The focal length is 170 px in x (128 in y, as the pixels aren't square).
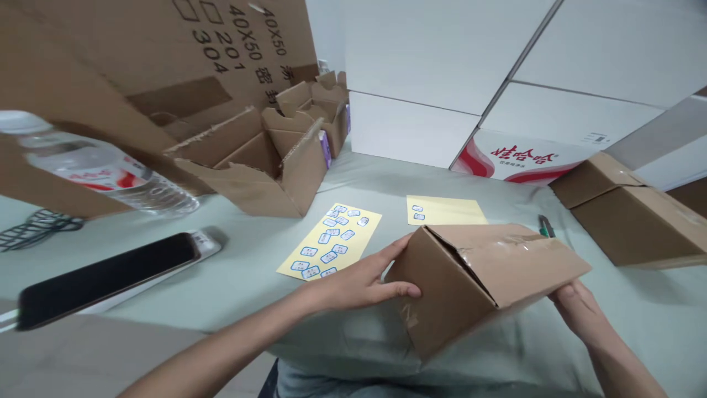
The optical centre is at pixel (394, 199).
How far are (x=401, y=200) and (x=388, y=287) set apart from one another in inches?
11.82

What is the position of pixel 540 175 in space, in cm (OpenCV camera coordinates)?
(48.1, -10.3, 57.6)

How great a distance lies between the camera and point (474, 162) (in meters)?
0.564

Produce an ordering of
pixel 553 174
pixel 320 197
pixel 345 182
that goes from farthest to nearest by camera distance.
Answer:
pixel 553 174 → pixel 345 182 → pixel 320 197

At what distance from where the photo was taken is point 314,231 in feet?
1.193

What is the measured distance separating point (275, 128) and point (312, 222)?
11.01 inches

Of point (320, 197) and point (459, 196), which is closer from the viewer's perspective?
point (320, 197)

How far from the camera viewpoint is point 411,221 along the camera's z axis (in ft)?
1.368

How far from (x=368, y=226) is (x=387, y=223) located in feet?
0.160

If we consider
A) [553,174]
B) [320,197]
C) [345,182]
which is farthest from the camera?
[553,174]

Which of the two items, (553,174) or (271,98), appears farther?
(553,174)

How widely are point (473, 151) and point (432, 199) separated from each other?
23.7 cm

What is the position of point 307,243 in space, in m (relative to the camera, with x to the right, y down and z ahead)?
(-0.171, 0.114, 0.342)

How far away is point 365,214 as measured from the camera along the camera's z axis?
410mm

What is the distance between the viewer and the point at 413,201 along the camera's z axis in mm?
464

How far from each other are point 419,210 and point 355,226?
0.547ft

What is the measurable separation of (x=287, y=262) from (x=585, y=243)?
68.1 centimetres

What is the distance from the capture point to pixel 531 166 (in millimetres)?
542

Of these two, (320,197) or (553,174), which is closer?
(320,197)

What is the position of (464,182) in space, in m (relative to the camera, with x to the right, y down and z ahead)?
(0.231, -0.074, 0.576)

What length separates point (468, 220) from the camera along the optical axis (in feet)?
1.449

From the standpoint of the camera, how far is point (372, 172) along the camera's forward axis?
536 millimetres

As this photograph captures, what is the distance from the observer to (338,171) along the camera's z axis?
521mm
